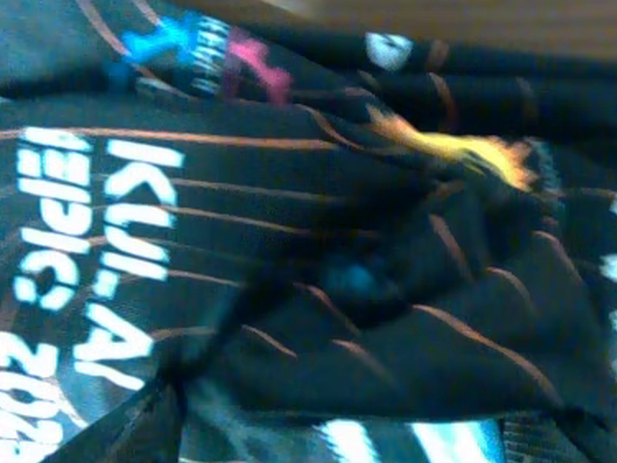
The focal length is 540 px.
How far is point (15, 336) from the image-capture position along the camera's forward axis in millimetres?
111

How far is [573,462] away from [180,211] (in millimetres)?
78

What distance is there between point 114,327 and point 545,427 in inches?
3.12

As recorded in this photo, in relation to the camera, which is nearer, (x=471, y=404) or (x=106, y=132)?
(x=471, y=404)

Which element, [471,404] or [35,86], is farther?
[35,86]

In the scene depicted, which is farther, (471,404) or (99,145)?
(99,145)

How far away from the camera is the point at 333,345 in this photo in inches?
3.56

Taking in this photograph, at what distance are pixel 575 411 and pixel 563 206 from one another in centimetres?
3.7

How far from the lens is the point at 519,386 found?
8.4 cm

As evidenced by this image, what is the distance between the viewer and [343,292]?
96mm

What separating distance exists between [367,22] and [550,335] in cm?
7.2

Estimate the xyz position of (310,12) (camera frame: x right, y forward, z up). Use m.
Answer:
(0.001, 0.113, 0.046)

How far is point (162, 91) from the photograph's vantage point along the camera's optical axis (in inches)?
4.28

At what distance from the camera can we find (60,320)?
0.109 m

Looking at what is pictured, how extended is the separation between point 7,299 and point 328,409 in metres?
0.070

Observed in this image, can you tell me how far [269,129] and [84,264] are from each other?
0.046 metres

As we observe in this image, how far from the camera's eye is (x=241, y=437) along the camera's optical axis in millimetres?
96

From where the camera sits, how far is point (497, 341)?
0.086 metres

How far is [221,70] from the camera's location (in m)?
0.107

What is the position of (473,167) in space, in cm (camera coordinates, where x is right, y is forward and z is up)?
(3.2, 10.0, 1.2)

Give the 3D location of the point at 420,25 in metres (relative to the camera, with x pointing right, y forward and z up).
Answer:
(0.024, 0.110, 0.043)
